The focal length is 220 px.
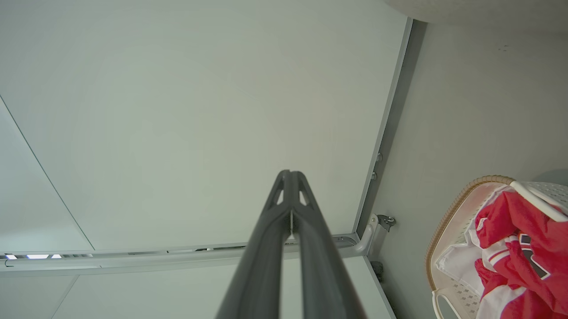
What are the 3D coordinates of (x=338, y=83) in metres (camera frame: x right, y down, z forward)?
(0.168, -0.229, 0.663)

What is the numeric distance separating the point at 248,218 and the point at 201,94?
525 mm

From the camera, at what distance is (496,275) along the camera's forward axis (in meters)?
0.356

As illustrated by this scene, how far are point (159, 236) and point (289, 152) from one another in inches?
26.21

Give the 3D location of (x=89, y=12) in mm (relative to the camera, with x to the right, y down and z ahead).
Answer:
(-485, -364, 515)

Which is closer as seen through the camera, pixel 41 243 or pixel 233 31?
pixel 233 31

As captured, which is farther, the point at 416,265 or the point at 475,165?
the point at 416,265

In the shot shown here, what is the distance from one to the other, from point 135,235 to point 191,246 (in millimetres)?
236

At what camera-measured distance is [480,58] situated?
1.537 feet

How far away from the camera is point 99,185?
0.756 meters

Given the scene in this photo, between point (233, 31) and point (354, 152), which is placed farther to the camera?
point (354, 152)

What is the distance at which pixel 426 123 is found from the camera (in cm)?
64.1

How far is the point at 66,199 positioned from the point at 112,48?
59.9 centimetres

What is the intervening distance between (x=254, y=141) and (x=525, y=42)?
67.5 centimetres

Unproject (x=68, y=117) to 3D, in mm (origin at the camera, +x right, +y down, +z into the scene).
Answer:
(-644, -123, 626)

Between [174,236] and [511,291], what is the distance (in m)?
1.032

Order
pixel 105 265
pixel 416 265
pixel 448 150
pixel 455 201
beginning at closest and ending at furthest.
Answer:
1. pixel 455 201
2. pixel 448 150
3. pixel 416 265
4. pixel 105 265

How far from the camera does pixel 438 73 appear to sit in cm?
59.1

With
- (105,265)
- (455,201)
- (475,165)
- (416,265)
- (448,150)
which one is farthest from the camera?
(105,265)

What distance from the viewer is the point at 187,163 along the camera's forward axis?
0.750 m

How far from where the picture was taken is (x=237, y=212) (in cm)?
88.9

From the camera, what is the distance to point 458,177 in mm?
539

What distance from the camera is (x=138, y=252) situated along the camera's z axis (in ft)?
3.091
